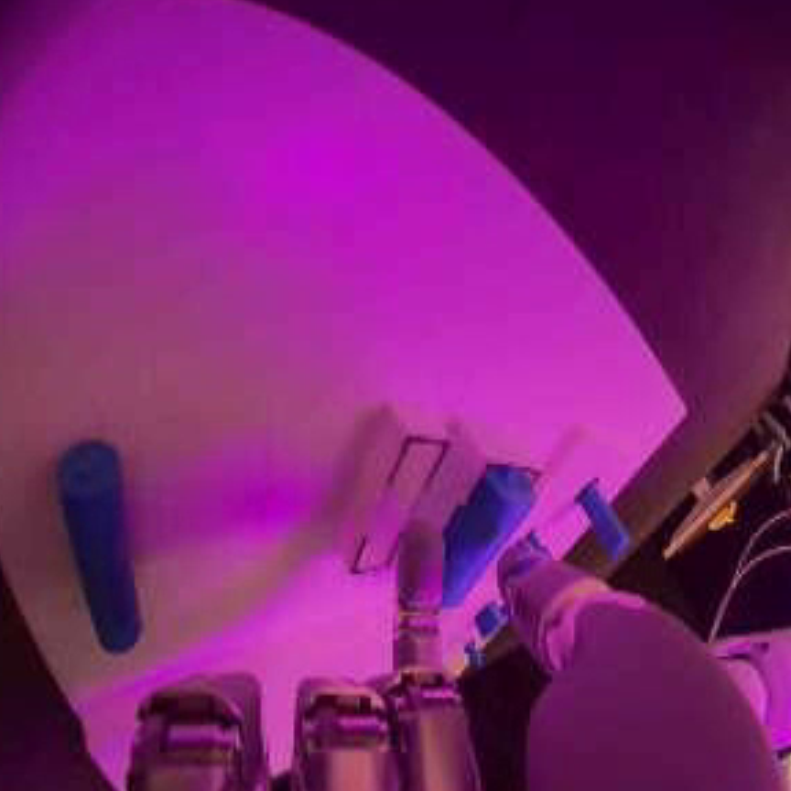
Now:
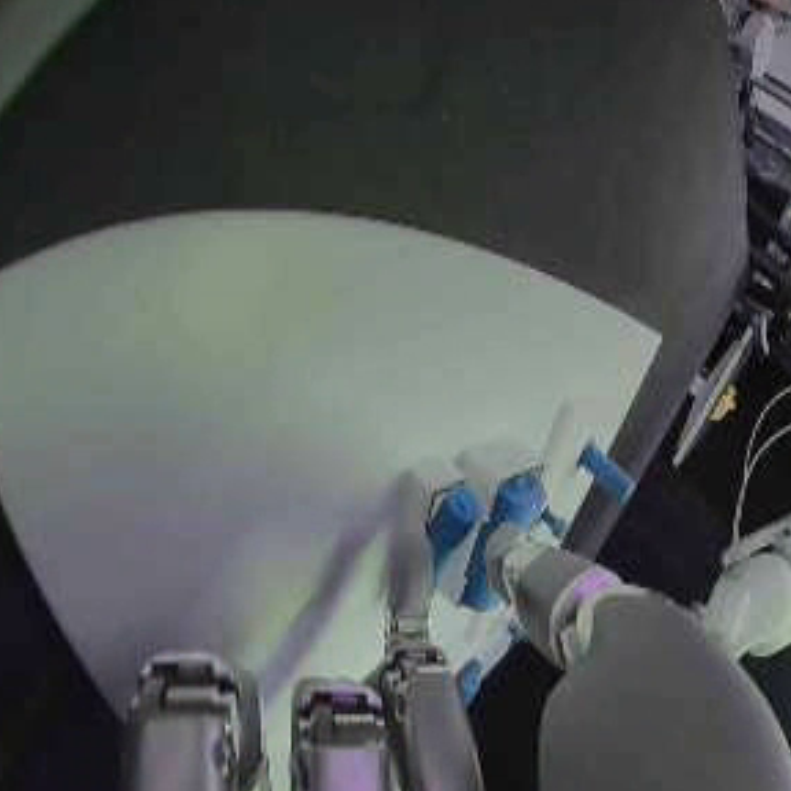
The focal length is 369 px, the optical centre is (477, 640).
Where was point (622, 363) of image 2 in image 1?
[642, 416]
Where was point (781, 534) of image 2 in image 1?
[758, 645]
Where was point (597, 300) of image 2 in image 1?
[636, 333]
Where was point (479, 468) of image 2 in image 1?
[472, 442]
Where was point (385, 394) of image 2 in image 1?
[393, 306]
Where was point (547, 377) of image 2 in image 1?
[568, 387]
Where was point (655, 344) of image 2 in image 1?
[678, 413]
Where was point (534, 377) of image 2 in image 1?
[554, 379]
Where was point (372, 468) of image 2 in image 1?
[358, 384]
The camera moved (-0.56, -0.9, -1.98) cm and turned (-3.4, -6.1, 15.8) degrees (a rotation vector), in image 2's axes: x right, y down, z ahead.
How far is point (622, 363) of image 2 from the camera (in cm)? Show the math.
Same point in image 1: (642, 416)
Lens distortion: too large to triangulate
Estimated depth ≈ 23.0 cm
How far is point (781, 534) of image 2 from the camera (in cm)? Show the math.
Same point in image 1: (758, 645)
Lens distortion: too large to triangulate
Estimated depth ≈ 33.0 cm
